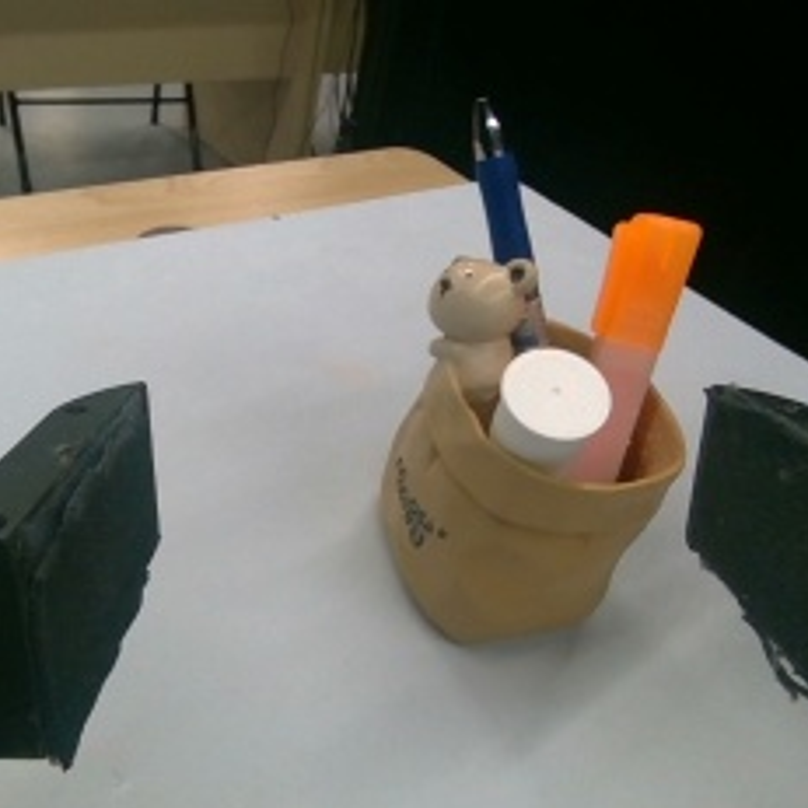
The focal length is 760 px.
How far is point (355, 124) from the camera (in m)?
1.472
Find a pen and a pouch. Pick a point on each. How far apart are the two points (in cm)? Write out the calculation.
Pen: at (659, 239), depth ≈ 20.2 cm
Pouch: at (508, 536), depth ≈ 20.4 cm
Gap in the image plane ≈ 8.9 cm
Depth gap = 20.4 − 20.2 = 0.2 cm
Straight-line distance = √(gap in the image plane² + depth gap²) = √(8.9² + 0.2²) = 8.9 cm
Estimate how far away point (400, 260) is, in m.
0.424
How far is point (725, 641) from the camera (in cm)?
25.9
